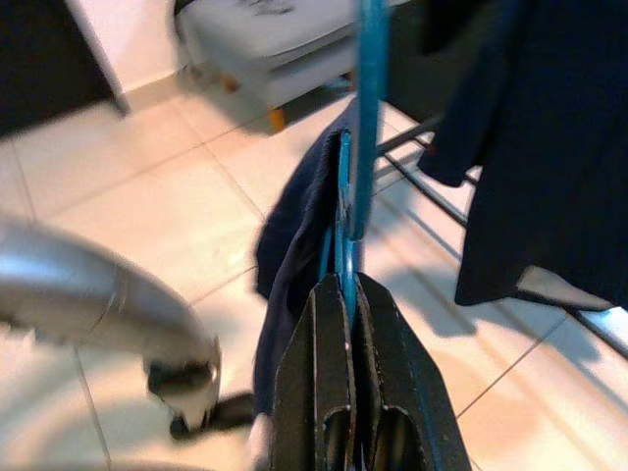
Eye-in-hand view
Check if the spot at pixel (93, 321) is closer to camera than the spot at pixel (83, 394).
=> yes
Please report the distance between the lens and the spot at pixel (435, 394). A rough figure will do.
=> approximately 7 centimeters
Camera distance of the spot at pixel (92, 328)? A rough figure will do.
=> approximately 38 centimeters
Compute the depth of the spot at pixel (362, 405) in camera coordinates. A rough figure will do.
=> approximately 7 centimeters
